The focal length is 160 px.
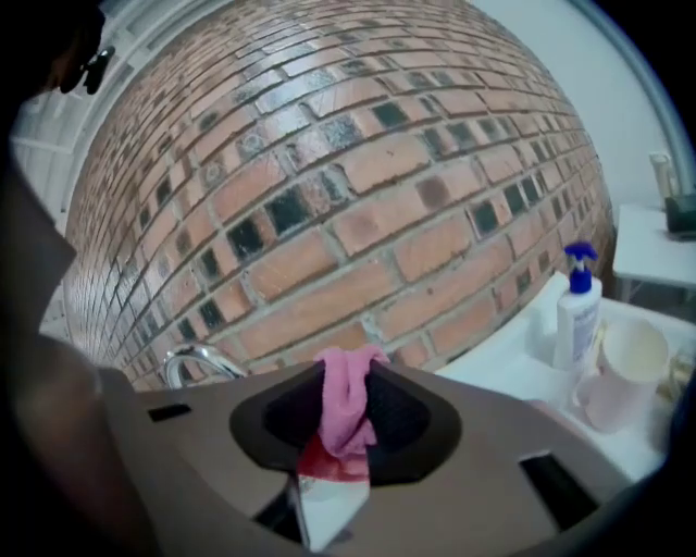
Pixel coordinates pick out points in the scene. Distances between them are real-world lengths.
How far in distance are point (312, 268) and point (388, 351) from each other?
152 mm

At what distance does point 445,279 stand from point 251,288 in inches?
10.11

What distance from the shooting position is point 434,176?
0.18 m

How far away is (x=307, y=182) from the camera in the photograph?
0.18 metres

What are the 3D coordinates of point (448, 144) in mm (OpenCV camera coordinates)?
(143, -187, 173)

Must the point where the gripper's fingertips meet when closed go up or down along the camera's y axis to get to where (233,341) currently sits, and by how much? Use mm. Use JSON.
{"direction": "down", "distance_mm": 46}

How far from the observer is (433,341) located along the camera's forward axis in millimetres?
210

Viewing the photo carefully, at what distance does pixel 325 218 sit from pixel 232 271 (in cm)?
14.5

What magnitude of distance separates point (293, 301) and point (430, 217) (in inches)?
8.06

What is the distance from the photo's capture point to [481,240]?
19.2 centimetres

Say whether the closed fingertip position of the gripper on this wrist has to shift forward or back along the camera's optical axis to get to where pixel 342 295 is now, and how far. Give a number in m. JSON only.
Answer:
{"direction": "forward", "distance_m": 0.094}

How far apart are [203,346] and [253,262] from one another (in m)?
0.11

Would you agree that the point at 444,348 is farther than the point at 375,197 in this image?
Yes

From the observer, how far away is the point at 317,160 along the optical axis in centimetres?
17.8

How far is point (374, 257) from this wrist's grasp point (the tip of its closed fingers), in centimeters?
12.3

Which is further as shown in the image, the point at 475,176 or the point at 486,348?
the point at 486,348

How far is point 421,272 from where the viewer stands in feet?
0.65

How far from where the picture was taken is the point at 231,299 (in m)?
0.20

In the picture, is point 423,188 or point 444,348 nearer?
point 423,188

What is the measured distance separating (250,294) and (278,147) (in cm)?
20.0

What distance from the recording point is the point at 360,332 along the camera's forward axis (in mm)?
207

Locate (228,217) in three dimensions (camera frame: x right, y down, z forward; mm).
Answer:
(-160, -80, 186)

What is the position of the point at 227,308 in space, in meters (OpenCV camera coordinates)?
(-0.172, 0.047, 0.203)

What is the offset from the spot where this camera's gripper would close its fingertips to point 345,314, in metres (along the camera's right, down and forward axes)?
(0.004, -0.004, 0.097)

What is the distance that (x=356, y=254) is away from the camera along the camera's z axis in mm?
194
